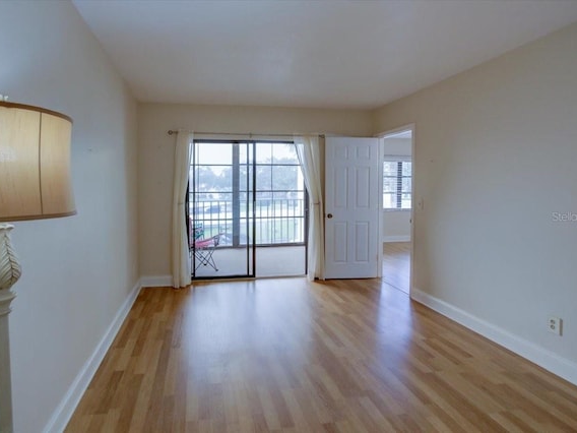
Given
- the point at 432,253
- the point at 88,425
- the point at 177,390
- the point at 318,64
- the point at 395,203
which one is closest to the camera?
the point at 88,425

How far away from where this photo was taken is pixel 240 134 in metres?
5.12

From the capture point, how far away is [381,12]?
2.46 metres

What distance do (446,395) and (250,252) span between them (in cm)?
370

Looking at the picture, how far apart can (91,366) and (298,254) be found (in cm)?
471

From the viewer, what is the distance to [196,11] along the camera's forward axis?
2.39m

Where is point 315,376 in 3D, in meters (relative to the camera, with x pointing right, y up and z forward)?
(0.19, -1.14, 2.59)

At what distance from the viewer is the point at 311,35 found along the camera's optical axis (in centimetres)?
279

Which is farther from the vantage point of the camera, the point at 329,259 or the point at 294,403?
the point at 329,259

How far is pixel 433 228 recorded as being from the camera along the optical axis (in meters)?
4.17

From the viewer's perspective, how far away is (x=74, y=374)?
7.28 ft

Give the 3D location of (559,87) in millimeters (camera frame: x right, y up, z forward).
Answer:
(1986, 944, 2710)

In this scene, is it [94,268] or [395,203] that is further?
[395,203]

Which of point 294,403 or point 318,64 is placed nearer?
point 294,403

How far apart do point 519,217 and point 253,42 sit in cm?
261

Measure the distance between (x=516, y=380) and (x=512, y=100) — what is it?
221cm

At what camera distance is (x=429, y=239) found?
425 centimetres

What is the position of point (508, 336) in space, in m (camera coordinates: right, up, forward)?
(1.87, -1.03, 3.14)

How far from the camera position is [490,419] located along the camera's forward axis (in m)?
2.14

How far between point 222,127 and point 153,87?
1.14 meters

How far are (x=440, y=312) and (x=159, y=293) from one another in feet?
11.1

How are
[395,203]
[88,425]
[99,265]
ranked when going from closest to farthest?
[88,425] → [99,265] → [395,203]

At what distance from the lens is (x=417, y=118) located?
14.5 feet
